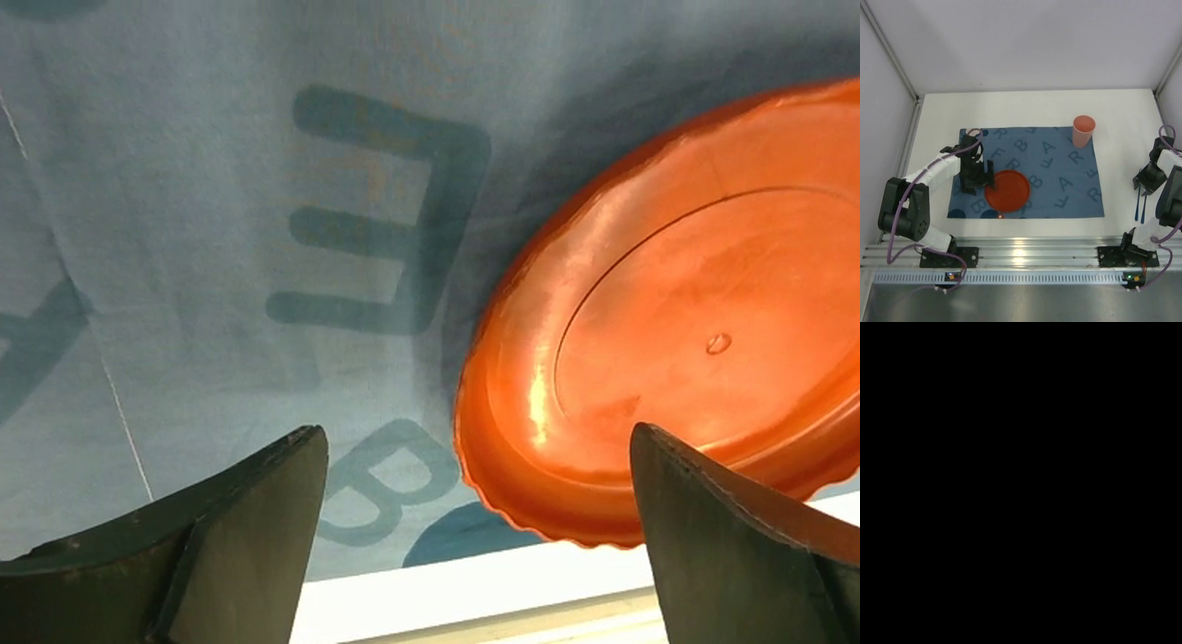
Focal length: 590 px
my fingertips and the plate at (708,348), less than 4 centimetres apart? Answer: nope
